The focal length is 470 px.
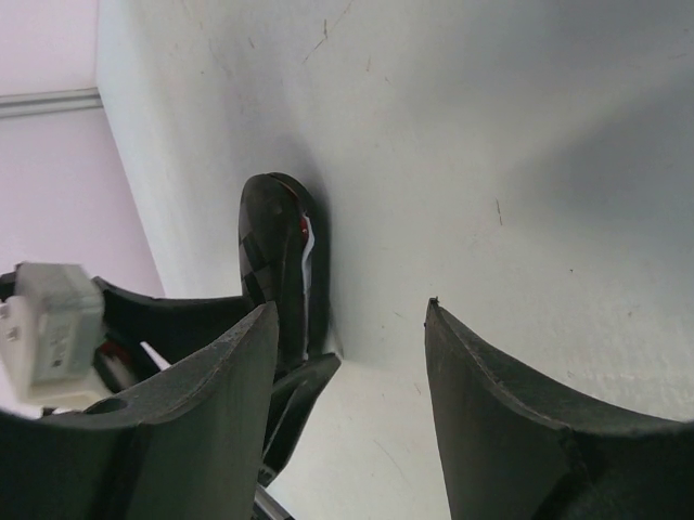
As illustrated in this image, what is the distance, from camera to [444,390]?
0.117 meters

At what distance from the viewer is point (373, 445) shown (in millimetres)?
309

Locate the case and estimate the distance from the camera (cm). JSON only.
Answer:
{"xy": [281, 256], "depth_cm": 26.8}

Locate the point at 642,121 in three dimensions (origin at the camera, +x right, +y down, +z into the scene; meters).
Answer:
(0.077, -0.036, 0.119)

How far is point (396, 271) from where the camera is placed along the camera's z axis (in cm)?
23.0

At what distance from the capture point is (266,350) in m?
0.127

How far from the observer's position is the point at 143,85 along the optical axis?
55.5 cm

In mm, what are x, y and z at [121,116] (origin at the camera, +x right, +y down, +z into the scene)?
(-350, -224, 730)

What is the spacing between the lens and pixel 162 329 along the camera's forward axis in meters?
0.301

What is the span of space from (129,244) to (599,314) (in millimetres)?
905

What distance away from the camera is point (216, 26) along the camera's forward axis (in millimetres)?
329

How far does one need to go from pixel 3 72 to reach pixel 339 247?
0.751m

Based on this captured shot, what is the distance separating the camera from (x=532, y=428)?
6.1 cm

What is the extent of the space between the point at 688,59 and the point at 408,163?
0.108 m

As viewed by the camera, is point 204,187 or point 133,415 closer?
point 133,415

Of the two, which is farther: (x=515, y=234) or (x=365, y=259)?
(x=365, y=259)

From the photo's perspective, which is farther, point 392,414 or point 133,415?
point 392,414

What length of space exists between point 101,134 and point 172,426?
97.8 centimetres
